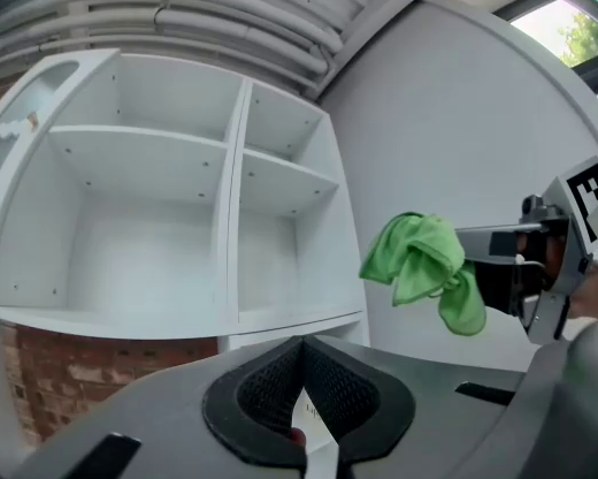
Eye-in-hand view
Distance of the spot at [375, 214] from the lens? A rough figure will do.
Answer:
roughly 737 mm
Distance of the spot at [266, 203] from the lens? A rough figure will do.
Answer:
roughly 508 mm
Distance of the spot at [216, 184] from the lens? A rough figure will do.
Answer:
roughly 396 mm
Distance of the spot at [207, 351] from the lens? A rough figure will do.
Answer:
roughly 403 mm
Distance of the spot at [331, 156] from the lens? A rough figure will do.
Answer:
roughly 494 mm
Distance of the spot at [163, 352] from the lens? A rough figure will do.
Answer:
roughly 344 mm
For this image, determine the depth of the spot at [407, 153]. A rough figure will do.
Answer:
roughly 617 mm
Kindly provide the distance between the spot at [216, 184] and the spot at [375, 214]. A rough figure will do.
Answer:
roughly 638 mm
